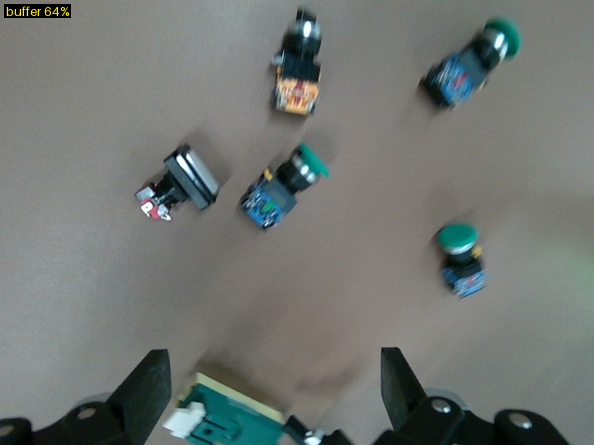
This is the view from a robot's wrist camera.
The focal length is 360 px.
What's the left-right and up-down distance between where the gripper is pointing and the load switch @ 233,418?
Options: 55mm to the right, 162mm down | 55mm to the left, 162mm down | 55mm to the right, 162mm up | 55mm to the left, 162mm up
55mm to the left, 162mm down
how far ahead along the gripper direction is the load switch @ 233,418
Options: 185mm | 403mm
185mm
